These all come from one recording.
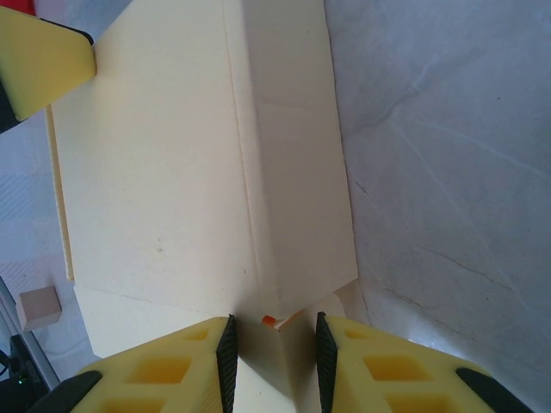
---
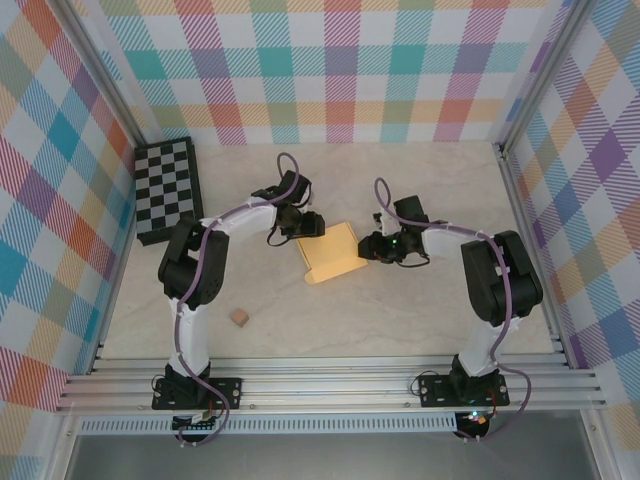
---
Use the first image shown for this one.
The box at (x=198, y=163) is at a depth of 9.7 centimetres.
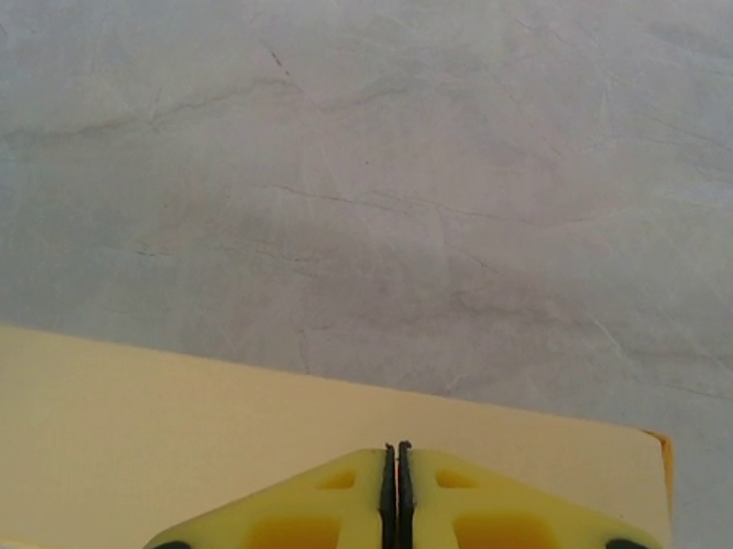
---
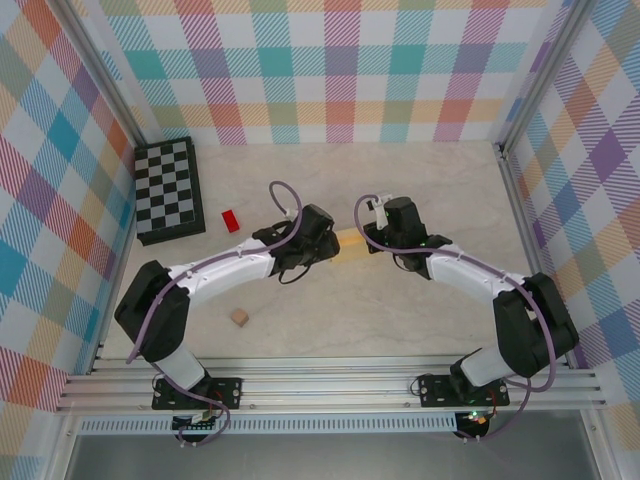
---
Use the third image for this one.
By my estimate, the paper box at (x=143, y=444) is 12.1 centimetres from the camera.
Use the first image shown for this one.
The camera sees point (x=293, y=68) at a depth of 9.4 centimetres.
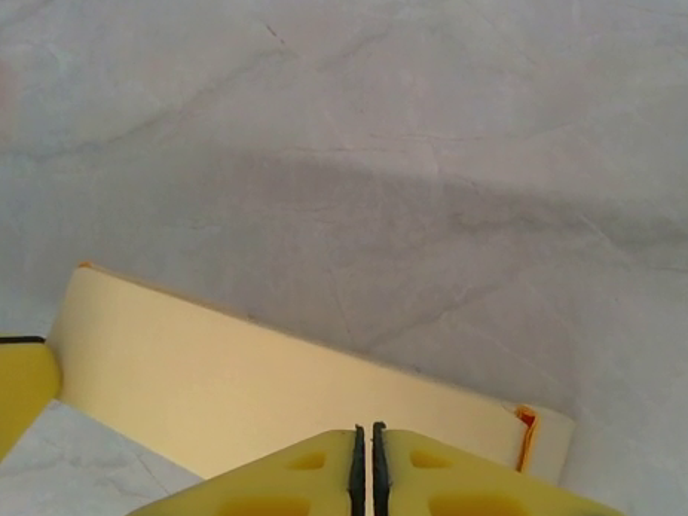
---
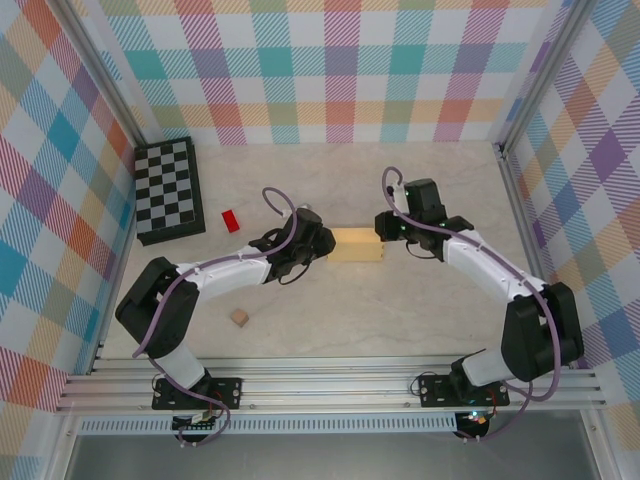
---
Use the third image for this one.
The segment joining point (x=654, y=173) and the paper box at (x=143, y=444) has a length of 21.5 centimetres.
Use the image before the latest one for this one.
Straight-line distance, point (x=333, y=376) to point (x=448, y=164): 14.3 centimetres.
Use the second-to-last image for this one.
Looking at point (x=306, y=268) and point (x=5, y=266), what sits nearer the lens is point (x=306, y=268).
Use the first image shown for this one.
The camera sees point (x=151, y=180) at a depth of 11.5 centimetres.
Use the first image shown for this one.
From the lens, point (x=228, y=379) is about 8.0 centimetres away.
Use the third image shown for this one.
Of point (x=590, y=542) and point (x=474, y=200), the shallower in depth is point (x=590, y=542).
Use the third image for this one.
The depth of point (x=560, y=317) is 21.9 centimetres.
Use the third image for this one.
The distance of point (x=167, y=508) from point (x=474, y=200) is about 17.3 centimetres.
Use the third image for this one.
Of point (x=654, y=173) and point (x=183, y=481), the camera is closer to point (x=183, y=481).
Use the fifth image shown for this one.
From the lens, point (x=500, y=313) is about 23.5 centimetres away.
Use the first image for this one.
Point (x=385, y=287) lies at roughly 10.5 centimetres from the camera.
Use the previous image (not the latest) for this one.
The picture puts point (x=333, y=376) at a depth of 14.6 centimetres.
